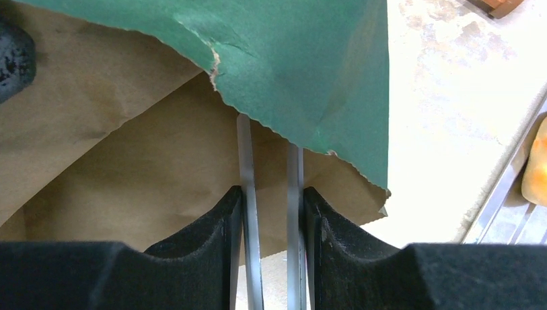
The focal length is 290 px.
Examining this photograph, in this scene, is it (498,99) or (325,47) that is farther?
(498,99)

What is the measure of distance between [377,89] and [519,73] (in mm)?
274

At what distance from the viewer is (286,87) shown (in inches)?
2.72

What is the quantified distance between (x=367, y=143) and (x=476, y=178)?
8.78 inches

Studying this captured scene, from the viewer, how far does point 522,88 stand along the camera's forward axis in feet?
0.893

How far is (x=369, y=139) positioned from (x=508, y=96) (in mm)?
265

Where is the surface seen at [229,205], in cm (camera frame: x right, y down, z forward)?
(-1.7, 2.0, 11.3)

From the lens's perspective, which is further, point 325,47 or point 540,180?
point 540,180

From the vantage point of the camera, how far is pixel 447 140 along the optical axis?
0.850 ft

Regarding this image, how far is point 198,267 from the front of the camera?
0.207 ft

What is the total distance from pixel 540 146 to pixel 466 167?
0.058 m

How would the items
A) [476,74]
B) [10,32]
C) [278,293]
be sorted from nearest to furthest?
[10,32] → [278,293] → [476,74]

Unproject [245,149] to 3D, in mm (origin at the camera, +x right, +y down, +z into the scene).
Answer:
(-13, -2, 138)

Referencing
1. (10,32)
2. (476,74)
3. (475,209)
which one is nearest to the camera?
(10,32)

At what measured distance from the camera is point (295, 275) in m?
0.136

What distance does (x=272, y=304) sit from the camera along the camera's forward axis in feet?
0.749

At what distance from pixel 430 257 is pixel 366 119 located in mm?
65

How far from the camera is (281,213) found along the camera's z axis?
150 millimetres

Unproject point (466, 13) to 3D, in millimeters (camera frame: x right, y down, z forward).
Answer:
(190, -139, 282)

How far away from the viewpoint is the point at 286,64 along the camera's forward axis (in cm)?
6.9

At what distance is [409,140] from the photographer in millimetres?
257

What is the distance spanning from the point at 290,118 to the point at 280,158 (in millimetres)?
76
